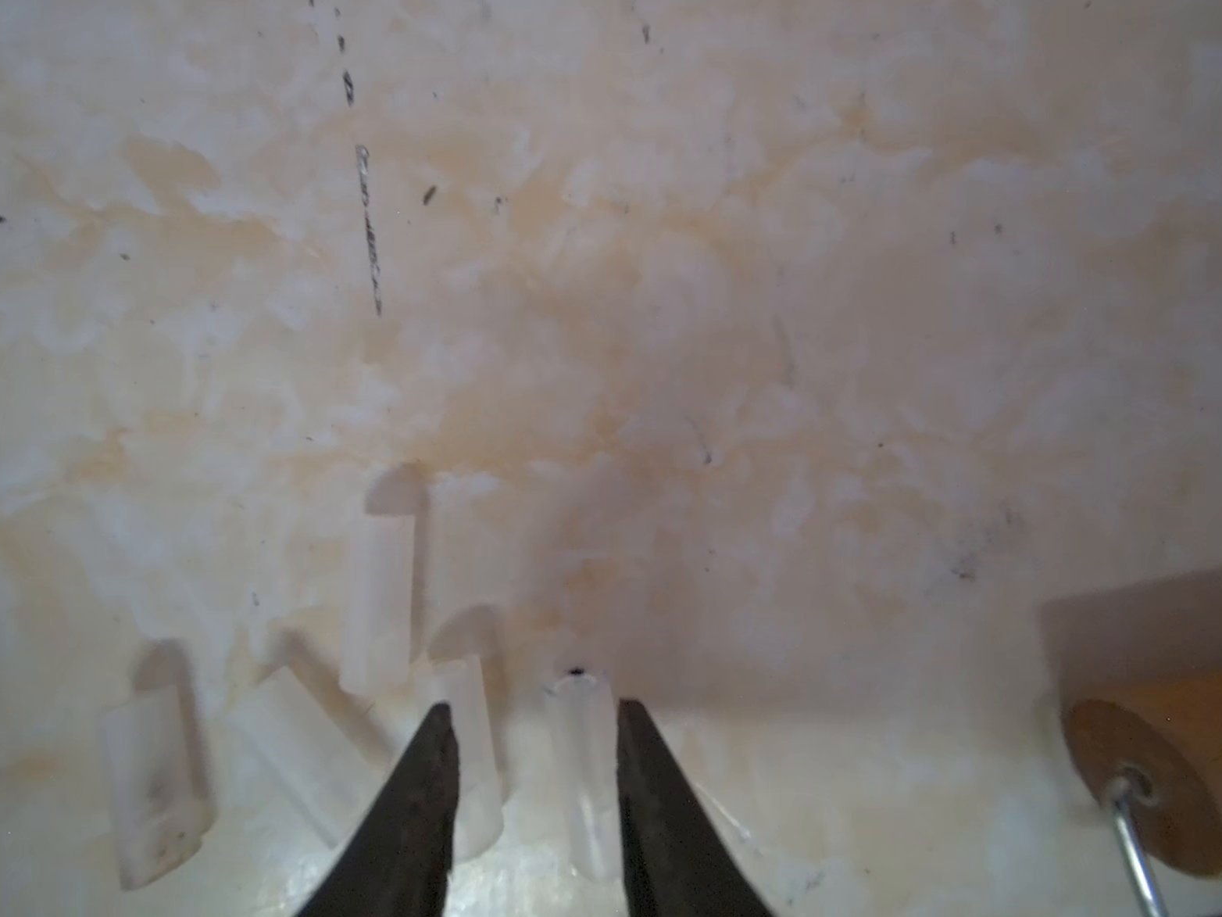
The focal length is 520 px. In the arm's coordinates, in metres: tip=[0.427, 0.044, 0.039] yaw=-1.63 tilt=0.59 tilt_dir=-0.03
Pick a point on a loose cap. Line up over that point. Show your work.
Loose cap: pixel (580, 769)
Going straight down, the gripper lands at: (542, 688)
Gap right in the picture ≈ 0.009 m
Gap up in the picture ≈ -0.017 m
Picture right, in the arm's axes = (cos(yaw), sin(yaw)) = (cos(-1.63), sin(-1.63)) = (-0.059, -0.998)
Picture up, in the arm's axes = (-sin(yaw), cos(yaw)) = (0.998, -0.059)
Move = gap right × picture right + gap up × picture up = 0.009 × (-0.059, -0.998) + (-0.017) × (0.998, -0.059) = (-0.017, -0.008) m
Target = tip + move = (0.427, 0.044) + (-0.017, -0.008) = (0.410, 0.036) m
Distance to move = √((-0.017)² + (-0.008)²) = 0.019 m
Lined up before the move (within 0.02 m)? 0.019 < 0.02, so yes
